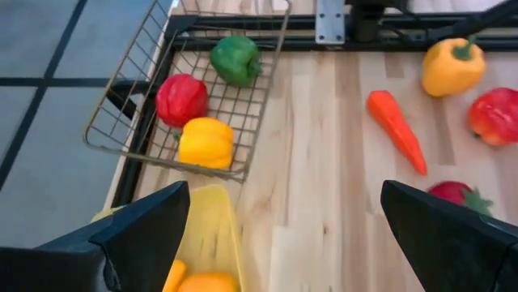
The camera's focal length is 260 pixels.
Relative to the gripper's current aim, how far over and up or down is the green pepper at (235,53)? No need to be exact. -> 0.05 metres to the left and 0.05 metres up
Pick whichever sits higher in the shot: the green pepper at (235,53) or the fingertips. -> the green pepper at (235,53)
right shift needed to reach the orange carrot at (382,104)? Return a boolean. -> true
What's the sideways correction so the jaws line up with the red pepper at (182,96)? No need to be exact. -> 0.13 metres to the left
